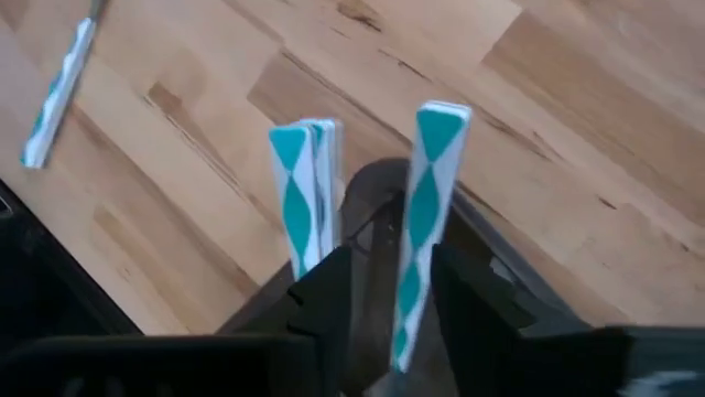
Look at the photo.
Along the line the hand is pointing, how far ahead of the fingertips does the teal-patterned handle at (419, 221) lie (cm)? Round it. Just the number.
1
How far left or right should I steer the arm to line up with the teal-patterned handle at (419, 221) (cm)? Round it.
right 1
